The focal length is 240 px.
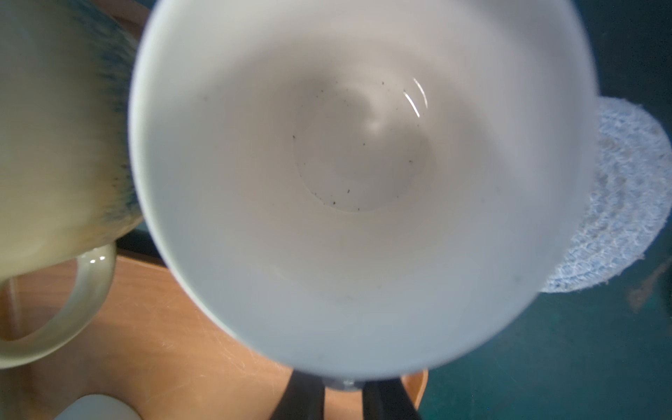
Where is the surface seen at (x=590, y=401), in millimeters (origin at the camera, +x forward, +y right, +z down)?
(167, 182, 131)

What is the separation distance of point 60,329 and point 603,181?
27.8cm

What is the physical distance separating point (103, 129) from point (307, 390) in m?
0.092

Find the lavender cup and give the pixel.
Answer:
(363,181)

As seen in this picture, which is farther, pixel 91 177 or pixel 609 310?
pixel 609 310

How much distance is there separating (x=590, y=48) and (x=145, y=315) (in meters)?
0.313

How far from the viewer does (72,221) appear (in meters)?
0.072

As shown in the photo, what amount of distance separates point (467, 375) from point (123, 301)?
25.0cm

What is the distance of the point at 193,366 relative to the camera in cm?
17.7

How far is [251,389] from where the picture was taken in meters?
0.178

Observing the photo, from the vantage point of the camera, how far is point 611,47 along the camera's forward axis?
0.121 meters

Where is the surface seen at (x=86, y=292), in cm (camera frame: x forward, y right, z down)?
(11.0, -11.6, 3.9)

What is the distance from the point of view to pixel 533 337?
15.9cm

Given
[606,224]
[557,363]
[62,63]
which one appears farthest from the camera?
[557,363]

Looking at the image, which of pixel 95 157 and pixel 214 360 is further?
pixel 214 360

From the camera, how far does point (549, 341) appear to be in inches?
6.25

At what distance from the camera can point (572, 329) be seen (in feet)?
0.512

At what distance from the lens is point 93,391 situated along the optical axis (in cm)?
18.7
